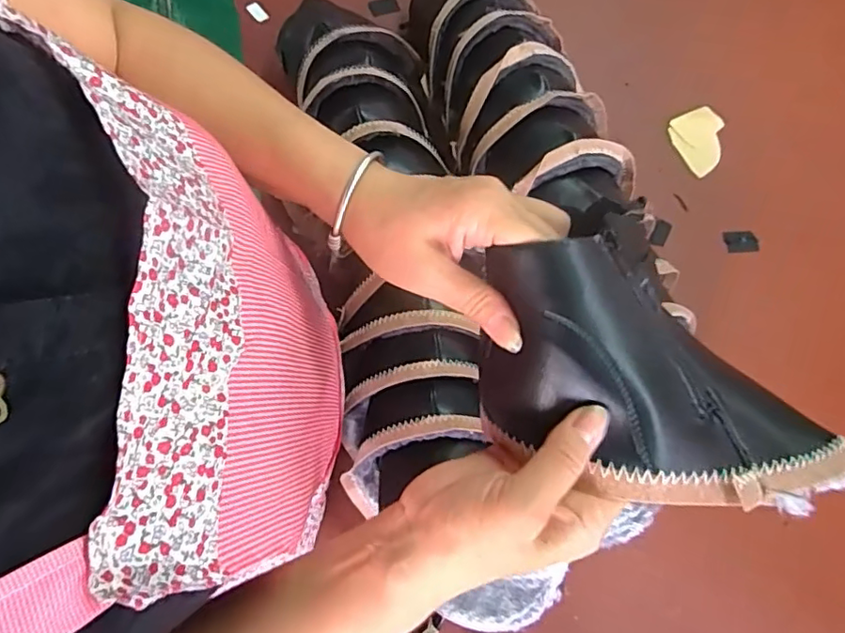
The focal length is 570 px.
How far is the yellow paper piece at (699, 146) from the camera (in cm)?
77.5
